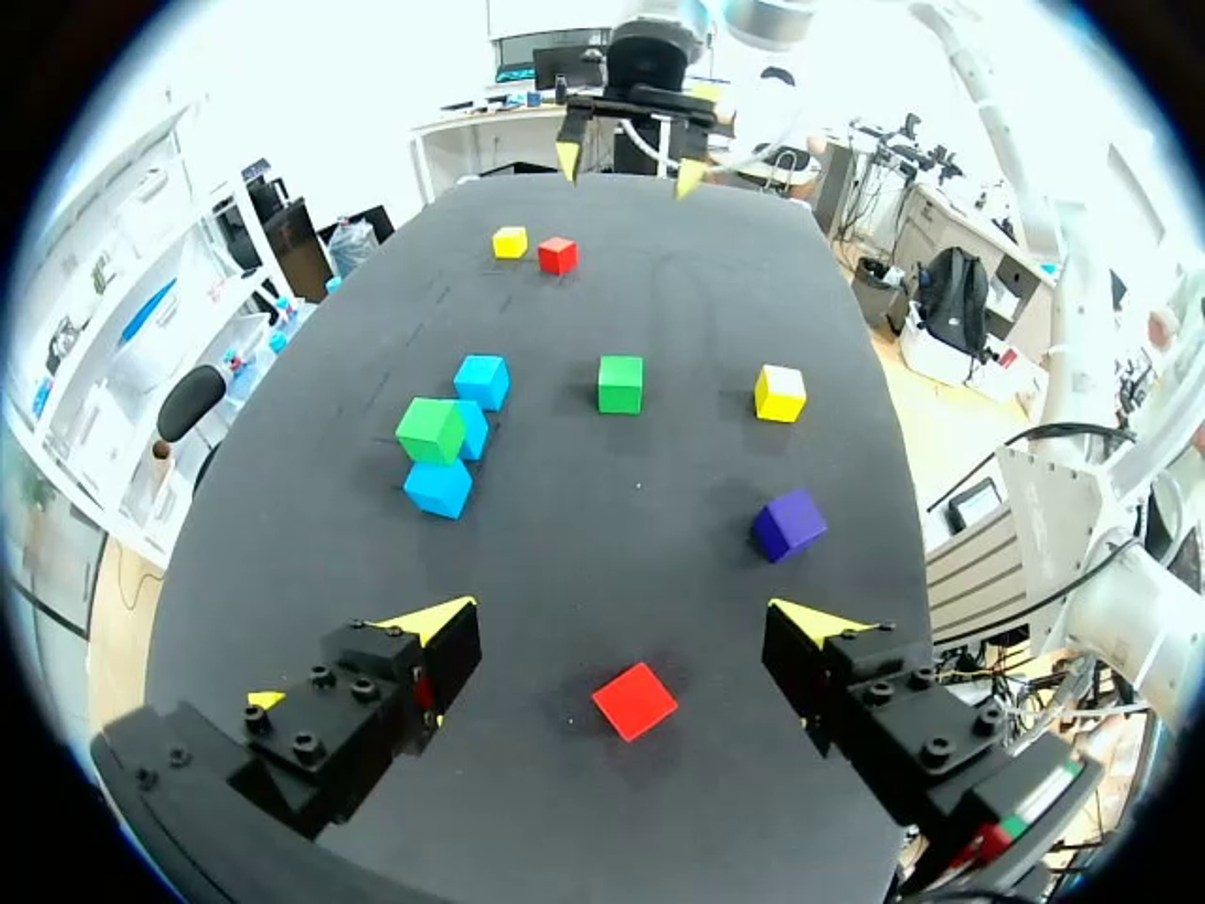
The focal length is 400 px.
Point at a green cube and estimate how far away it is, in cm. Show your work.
Position in the image: (622, 371)
Edge pixels: (620, 356), (620, 413)
Span in pixels = 413 - 356 = 57 px
Real span ≈ 4.1 cm
Distance from the camera = focal length · real span / span in pixels = 400 · 4.1 / 57 = 28.8 cm
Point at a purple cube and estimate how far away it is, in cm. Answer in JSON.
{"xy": [787, 526], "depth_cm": 21.0}
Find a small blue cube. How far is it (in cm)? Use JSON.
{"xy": [482, 377], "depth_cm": 27.0}
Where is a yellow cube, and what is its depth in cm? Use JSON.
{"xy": [780, 394], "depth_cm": 26.5}
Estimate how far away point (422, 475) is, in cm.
22.4
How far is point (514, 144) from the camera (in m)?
2.36
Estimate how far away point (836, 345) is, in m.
0.34
